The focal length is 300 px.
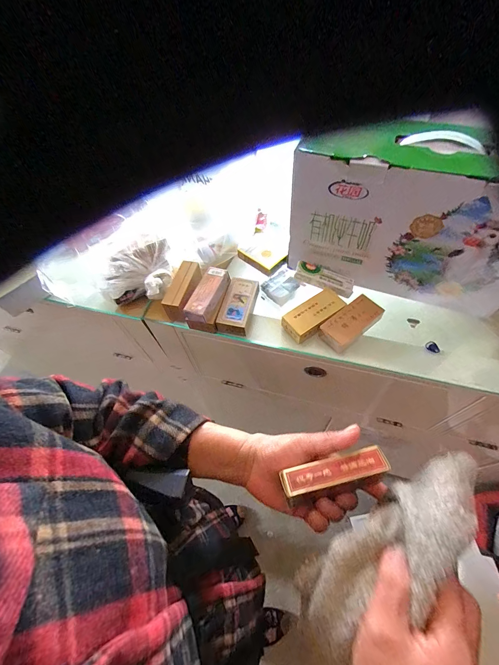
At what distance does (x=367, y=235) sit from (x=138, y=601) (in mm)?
497

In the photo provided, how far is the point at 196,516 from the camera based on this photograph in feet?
1.223

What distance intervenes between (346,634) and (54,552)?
0.218 metres

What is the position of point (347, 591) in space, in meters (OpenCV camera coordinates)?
(0.077, 0.204, 0.237)

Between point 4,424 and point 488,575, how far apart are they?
42.44 inches

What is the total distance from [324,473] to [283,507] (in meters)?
0.069

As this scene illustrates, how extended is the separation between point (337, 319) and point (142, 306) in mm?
360

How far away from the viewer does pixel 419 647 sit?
19.6 centimetres

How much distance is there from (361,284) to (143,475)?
0.459 metres

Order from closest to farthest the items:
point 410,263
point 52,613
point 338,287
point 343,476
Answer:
1. point 52,613
2. point 343,476
3. point 410,263
4. point 338,287

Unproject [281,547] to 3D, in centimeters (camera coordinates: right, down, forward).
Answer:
(11.7, 77.3, 108.1)

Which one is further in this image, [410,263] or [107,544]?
[410,263]

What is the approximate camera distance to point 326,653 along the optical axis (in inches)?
9.23

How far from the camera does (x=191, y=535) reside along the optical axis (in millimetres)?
357

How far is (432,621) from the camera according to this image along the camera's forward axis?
206 millimetres

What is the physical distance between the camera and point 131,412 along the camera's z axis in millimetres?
328

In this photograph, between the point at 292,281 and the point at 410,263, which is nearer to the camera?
the point at 410,263

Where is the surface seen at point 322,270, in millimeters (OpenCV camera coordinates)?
(133, -113, 547)

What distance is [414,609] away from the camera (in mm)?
208

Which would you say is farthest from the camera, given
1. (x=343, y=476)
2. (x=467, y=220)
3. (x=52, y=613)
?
(x=467, y=220)

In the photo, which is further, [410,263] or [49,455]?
[410,263]

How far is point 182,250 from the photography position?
0.611 m

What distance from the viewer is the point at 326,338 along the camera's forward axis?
1.619 feet
